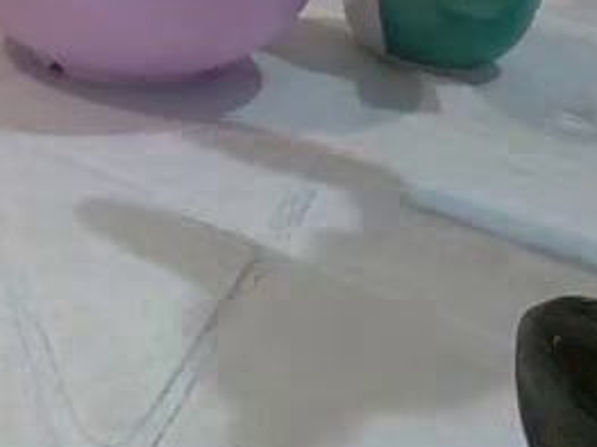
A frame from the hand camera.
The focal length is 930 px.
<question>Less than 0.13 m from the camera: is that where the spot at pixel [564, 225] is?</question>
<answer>no</answer>
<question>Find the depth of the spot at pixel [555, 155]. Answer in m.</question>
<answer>0.330 m</answer>
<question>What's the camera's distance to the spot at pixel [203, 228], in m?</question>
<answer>0.240 m</answer>
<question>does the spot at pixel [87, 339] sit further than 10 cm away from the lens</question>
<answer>yes</answer>
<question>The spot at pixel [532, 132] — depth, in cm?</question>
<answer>34.6 cm</answer>
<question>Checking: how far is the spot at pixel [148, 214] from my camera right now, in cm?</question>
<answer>24.1 cm</answer>
